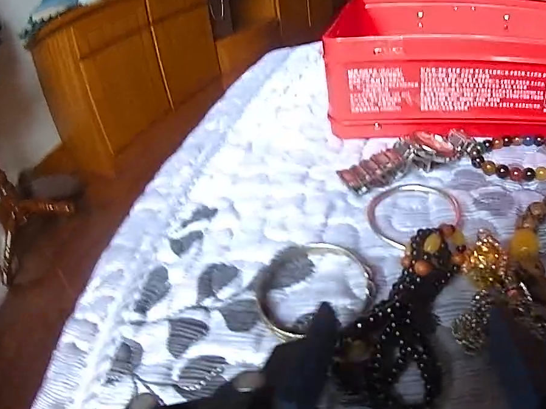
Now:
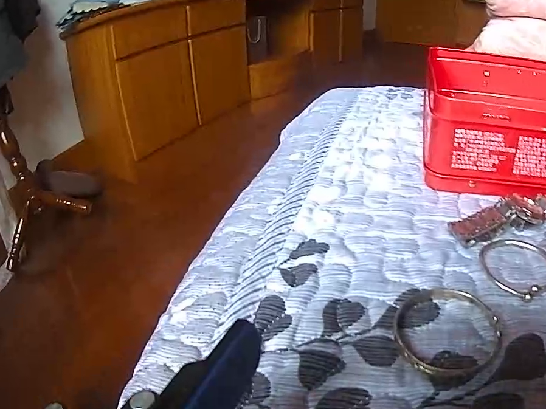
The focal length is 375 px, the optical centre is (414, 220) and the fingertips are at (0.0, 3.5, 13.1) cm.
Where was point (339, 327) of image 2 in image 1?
[212, 293]
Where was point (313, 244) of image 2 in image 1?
[204, 210]
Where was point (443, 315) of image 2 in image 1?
[317, 273]
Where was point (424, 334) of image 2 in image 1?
[293, 295]
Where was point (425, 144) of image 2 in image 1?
[327, 92]
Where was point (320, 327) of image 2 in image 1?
[194, 293]
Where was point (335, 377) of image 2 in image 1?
[198, 345]
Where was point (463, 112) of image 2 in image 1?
[353, 51]
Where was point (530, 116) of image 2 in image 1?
[430, 45]
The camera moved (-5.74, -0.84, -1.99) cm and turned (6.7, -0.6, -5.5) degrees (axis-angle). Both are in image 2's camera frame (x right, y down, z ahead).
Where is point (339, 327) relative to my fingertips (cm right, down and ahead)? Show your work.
Same point in image 1: (212, 293)
Lens distortion: too large to triangulate
Estimated depth: about 16.2 cm
Right of the camera: about -3.4 cm
Down from the camera: about 4.8 cm
From the fingertips = (right, down, depth) - fingertips = (-3.4, 4.8, 16.2) - (0.0, 3.5, 13.1) = (-3.4, 1.3, 3.1) cm
Between the fingers? no
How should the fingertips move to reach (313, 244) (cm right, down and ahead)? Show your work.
Same point in image 1: (204, 210)
Lens distortion: too large to triangulate
Estimated depth: about 20.6 cm
Right of the camera: about -5.7 cm
Down from the camera: about 1.3 cm
From the fingertips = (right, down, depth) - fingertips = (-5.7, 1.3, 20.6) - (0.0, 3.5, 13.1) = (-5.7, -2.2, 7.5) cm
Between the fingers? no
